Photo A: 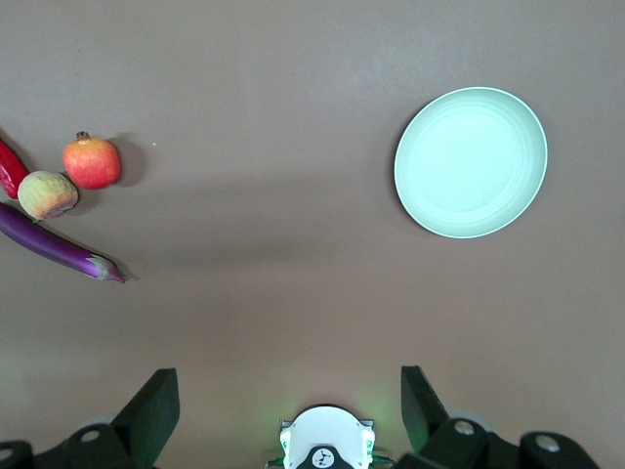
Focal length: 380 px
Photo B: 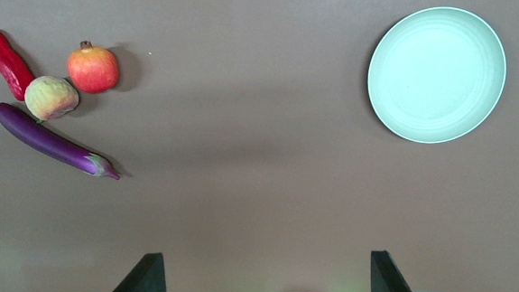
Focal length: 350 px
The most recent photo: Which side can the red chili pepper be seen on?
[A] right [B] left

[B] left

